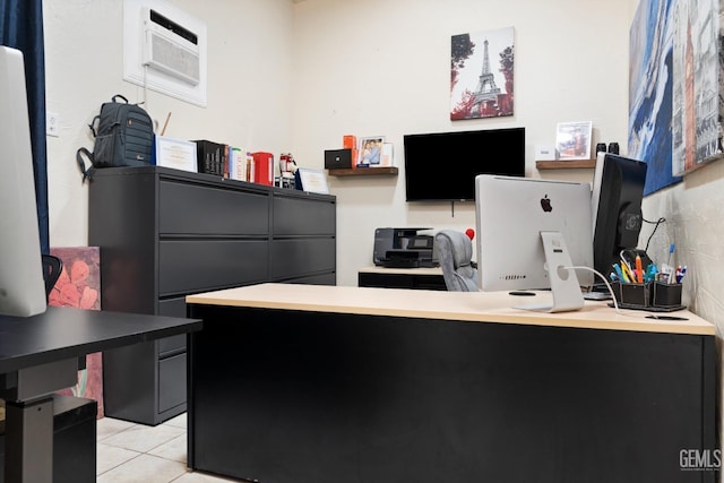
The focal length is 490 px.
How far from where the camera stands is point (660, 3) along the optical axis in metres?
2.38

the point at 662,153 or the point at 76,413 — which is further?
the point at 662,153

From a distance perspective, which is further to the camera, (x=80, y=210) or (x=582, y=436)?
(x=80, y=210)

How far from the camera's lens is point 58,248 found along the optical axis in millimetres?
2609

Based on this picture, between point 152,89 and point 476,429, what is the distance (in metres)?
2.92

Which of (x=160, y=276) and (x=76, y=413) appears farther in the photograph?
(x=160, y=276)

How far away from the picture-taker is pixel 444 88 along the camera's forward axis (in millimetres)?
4406

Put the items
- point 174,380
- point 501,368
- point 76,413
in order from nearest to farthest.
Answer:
point 76,413
point 501,368
point 174,380

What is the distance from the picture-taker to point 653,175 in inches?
97.1

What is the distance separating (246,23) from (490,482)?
402cm

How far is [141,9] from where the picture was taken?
10.4 feet

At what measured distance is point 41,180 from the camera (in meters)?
2.47

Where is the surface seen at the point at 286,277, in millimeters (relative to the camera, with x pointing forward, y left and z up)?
(3914, 596, -287)

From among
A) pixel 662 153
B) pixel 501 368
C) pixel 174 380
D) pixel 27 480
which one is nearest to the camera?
pixel 27 480

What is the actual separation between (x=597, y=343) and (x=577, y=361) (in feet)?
0.27

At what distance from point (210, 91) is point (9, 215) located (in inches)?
133

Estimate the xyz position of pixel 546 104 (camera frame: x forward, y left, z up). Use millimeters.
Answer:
(4098, -1535, 1136)

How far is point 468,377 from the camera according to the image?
64.0 inches

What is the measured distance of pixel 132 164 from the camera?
2.80 meters

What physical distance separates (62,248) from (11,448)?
1985mm

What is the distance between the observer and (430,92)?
14.6 ft

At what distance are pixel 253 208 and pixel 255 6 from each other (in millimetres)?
2065

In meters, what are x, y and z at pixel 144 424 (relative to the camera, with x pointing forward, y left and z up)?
(2.66, 1.17, -0.99)
